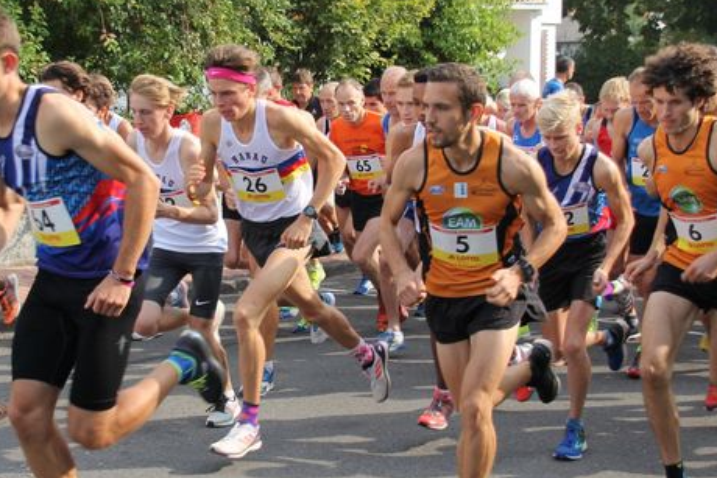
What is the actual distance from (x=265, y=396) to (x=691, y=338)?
3.69 m

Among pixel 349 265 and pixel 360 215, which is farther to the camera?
pixel 349 265

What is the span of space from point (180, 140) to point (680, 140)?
2.89m

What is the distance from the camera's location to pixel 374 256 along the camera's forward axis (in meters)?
9.56

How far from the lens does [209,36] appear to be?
1413 cm

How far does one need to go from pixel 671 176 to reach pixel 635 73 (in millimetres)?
2618

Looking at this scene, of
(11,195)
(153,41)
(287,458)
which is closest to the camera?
(11,195)

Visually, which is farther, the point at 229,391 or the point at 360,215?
the point at 360,215

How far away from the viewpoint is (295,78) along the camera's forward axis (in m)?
13.4

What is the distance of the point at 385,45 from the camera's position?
19.0m

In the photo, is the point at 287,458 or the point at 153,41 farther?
the point at 153,41

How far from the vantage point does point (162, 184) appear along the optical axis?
711cm

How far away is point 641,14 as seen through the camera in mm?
46407

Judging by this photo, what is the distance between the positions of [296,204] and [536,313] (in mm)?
2061

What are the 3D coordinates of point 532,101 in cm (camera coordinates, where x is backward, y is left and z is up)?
(-902, -126, 99)

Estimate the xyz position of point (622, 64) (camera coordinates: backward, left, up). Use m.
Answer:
(-46.20, -9.75, 6.46)

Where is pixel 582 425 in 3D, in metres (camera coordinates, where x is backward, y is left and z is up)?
(-6.43, -1.15, -0.97)

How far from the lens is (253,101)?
6.72m

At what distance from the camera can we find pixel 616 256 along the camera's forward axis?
638 cm

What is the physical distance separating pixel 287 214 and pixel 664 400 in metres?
2.45

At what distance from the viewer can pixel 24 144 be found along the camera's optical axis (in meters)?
4.36

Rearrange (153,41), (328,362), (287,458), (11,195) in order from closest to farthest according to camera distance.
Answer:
1. (11,195)
2. (287,458)
3. (328,362)
4. (153,41)

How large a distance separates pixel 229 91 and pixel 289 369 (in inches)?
104
